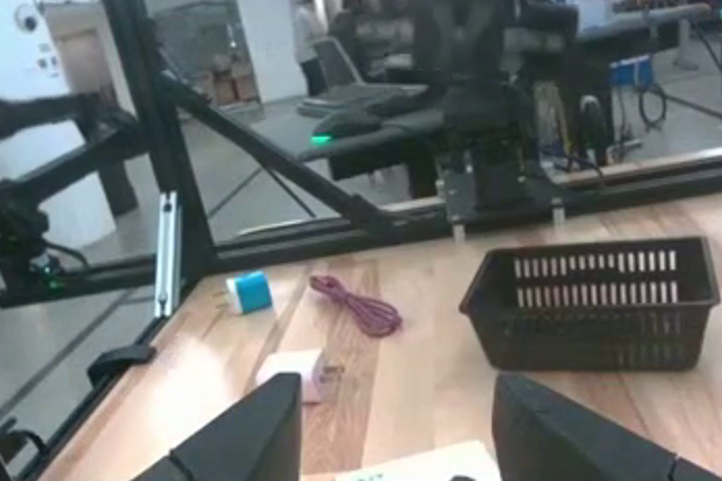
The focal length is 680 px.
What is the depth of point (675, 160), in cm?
78.9
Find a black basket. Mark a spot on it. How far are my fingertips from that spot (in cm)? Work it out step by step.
Where the fingertips would meet: pixel (402, 396), depth ≈ 10.9 cm
Black basket: pixel (598, 287), depth ≈ 51.0 cm
Forward = object depth − fingertip depth = 51.0 − 10.9 = 40.1 cm
Right of the fingertips ≈ 18.8 cm
Down from the fingertips ≈ -1.4 cm
Straight-line distance = √(forward² + right² + down²) = √(40.1² + 18.8² + (-1.4)²) = 44.3 cm
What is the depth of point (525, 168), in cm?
75.0
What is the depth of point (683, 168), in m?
0.756
